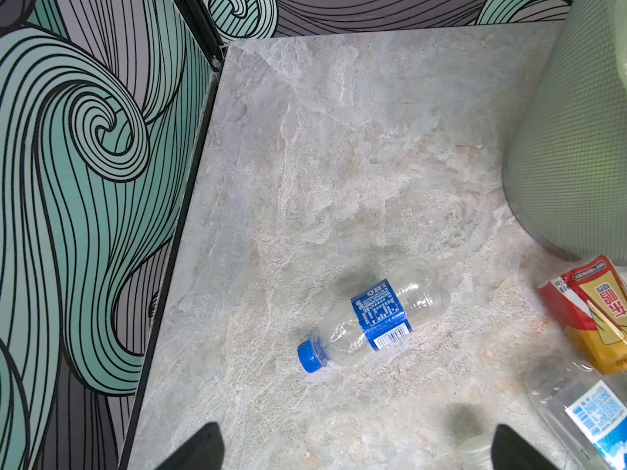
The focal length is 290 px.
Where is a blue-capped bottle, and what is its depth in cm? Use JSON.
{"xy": [372, 320], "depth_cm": 27.5}
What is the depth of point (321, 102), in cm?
43.5
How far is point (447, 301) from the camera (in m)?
0.331
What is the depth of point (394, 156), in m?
0.395
